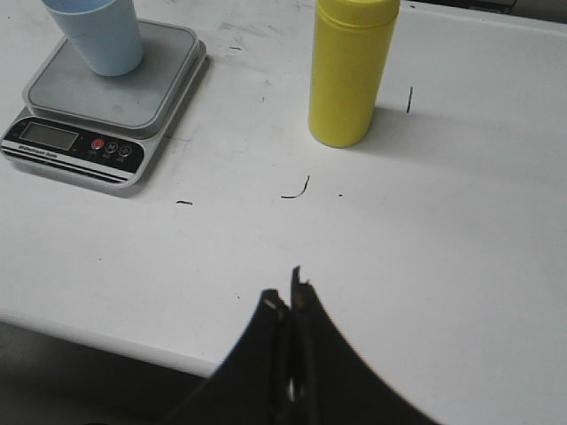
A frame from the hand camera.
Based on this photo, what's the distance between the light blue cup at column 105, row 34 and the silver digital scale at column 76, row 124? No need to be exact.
Approx. 10 centimetres.
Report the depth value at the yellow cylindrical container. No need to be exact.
Approx. 32 centimetres.
